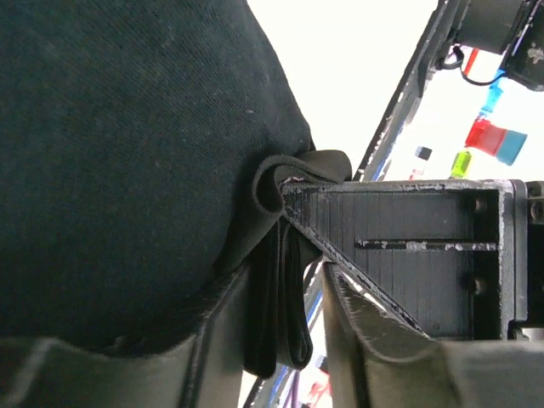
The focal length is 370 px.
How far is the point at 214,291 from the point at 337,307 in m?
0.037

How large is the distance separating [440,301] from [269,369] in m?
0.070

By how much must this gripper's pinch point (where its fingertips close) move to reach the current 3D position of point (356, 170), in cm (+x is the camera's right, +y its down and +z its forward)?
(7.1, -5.5, 17.8)

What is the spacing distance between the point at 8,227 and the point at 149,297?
0.142ft

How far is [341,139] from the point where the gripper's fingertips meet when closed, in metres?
0.115

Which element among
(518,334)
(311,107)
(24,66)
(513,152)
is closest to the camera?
(24,66)

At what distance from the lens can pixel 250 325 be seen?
13.5 centimetres

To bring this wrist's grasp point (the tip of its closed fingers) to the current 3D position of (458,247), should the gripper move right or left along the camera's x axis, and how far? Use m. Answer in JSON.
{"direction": "right", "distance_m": 0.063}

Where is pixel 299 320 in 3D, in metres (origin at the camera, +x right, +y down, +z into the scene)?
(0.011, 0.044, 0.139)

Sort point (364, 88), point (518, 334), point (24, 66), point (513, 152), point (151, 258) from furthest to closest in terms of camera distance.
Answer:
1. point (513, 152)
2. point (364, 88)
3. point (518, 334)
4. point (151, 258)
5. point (24, 66)

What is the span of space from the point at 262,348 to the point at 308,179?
2.52 inches

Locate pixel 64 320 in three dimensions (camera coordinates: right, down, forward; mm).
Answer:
(-44, 24, 81)

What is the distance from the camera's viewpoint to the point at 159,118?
8.3 cm

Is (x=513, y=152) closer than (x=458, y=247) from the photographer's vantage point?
No

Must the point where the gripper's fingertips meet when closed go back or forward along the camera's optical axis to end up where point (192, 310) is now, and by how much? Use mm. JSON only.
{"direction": "back", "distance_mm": 51}

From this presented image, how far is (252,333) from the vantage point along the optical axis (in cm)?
13.4

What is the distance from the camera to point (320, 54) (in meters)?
0.152

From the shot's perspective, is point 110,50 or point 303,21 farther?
point 303,21

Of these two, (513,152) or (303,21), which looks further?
(513,152)

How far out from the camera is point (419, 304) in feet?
0.447

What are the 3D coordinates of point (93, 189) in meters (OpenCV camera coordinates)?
(-0.035, -0.003, 0.074)

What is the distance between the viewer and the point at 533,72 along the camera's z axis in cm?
35.1

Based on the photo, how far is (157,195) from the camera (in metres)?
0.089

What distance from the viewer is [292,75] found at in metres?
0.137

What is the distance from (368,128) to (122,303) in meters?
0.246

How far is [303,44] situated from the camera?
0.135 metres

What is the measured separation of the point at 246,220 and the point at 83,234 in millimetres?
54
